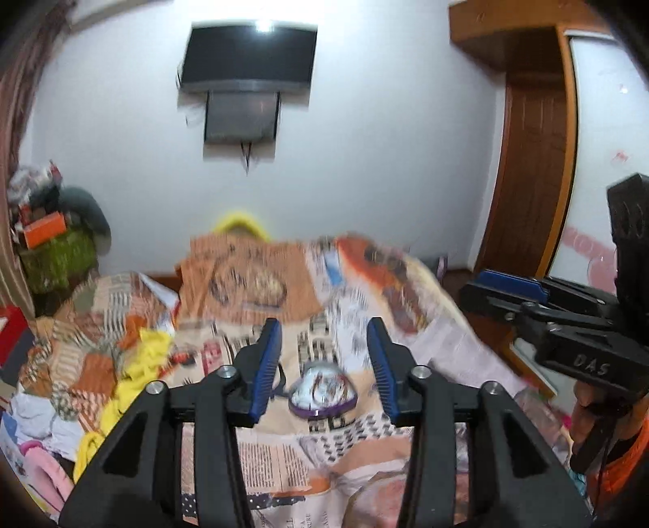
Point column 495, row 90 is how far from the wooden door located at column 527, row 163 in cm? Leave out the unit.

79

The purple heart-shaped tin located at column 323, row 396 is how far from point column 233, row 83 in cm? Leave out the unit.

141

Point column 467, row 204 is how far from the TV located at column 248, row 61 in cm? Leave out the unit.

200

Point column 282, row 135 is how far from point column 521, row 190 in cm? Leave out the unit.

190

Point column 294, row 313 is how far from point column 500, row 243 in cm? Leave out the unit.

202

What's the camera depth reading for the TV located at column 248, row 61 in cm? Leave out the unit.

97

